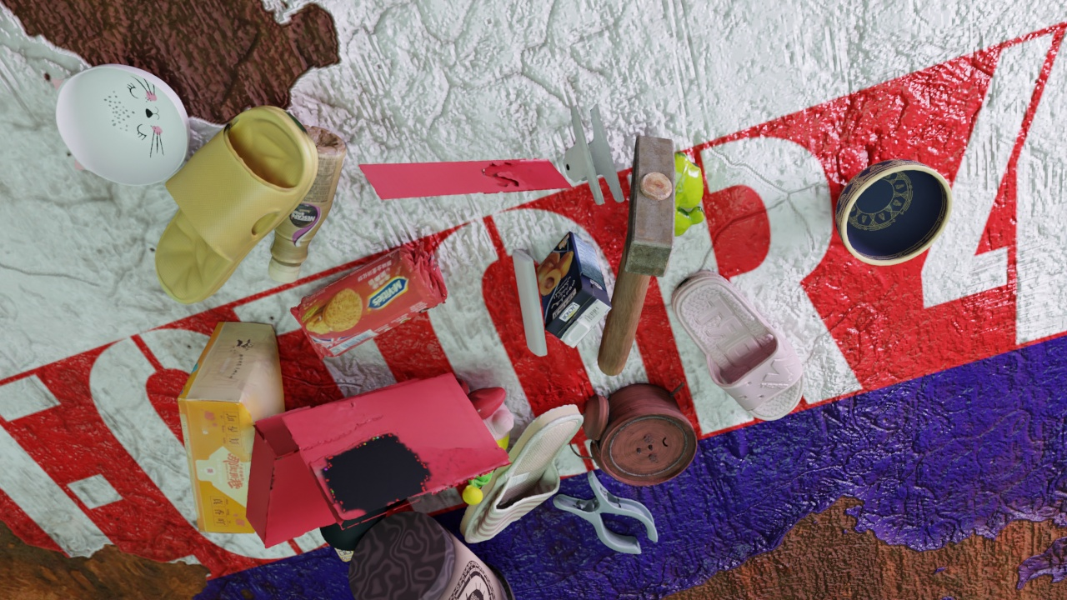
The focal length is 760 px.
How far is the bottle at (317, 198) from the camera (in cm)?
77.7
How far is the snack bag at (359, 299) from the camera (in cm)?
83.2
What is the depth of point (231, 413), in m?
0.83
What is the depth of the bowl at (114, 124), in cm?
72.4
